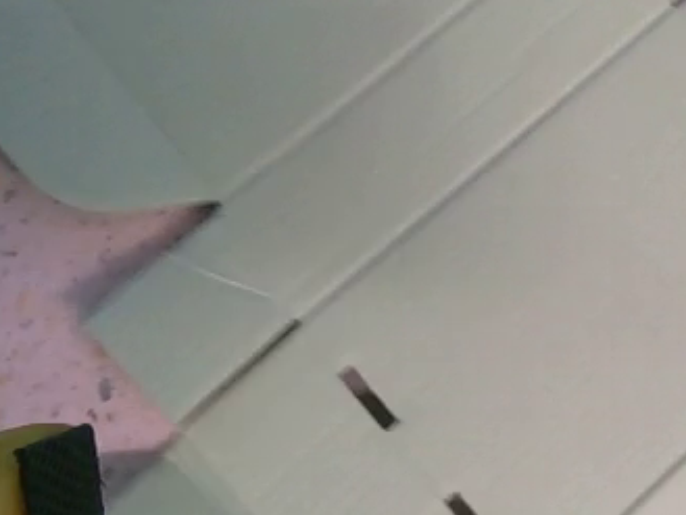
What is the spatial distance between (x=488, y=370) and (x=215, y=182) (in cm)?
9.2

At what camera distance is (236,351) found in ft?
0.739

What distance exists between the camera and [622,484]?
0.230m

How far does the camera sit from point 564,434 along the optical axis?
0.751 feet

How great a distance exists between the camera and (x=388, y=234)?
22.6 centimetres

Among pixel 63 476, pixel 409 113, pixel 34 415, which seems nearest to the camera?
pixel 63 476

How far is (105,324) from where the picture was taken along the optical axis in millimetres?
217

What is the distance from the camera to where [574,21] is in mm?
231

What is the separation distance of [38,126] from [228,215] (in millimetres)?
55

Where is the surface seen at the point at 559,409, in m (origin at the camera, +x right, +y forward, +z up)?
(0.061, 0.229, -0.043)

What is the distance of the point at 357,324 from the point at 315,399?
0.91 inches

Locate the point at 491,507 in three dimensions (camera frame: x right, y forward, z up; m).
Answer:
(0.041, 0.228, -0.068)

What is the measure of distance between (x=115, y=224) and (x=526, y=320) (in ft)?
0.379

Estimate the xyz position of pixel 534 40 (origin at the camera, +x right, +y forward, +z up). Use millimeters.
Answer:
(56, 230, 64)

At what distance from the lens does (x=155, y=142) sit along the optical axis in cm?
22.9

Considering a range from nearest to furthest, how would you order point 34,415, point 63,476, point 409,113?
point 63,476 < point 34,415 < point 409,113

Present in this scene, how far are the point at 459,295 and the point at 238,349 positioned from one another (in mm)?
62

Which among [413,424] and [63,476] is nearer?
[63,476]

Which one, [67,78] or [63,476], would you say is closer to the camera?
[63,476]

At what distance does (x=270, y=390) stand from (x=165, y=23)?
106mm

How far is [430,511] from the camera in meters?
0.228

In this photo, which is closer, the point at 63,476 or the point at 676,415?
the point at 63,476

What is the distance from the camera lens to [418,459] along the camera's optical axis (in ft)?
0.746
